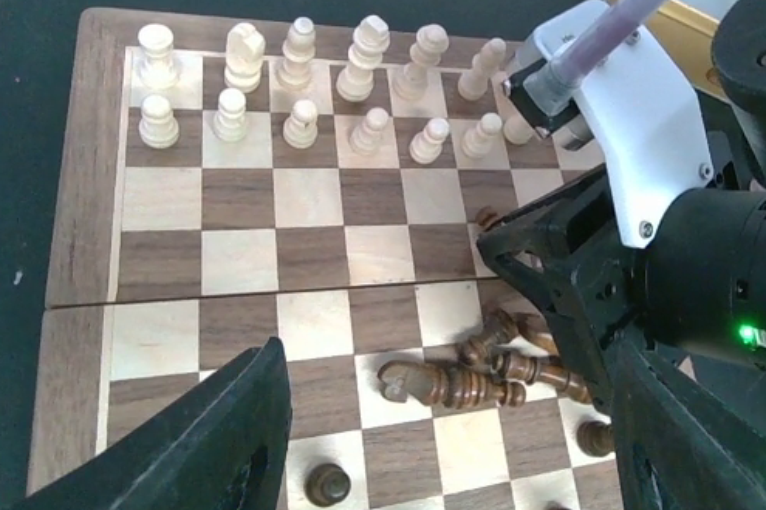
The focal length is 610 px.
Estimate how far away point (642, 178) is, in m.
0.196
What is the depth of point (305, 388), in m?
0.245
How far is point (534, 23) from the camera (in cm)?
41.4
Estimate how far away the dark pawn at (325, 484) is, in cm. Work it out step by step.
Actual size ≈ 1.5 cm
Endpoints: (312, 471), (341, 501)
Size in the image = √((341 − 312)² + (501 − 471)²) = 42 px
Distance from the camera = focal length × actual size ÷ size in the image = 610 × 1.5 ÷ 42 = 21.8 cm
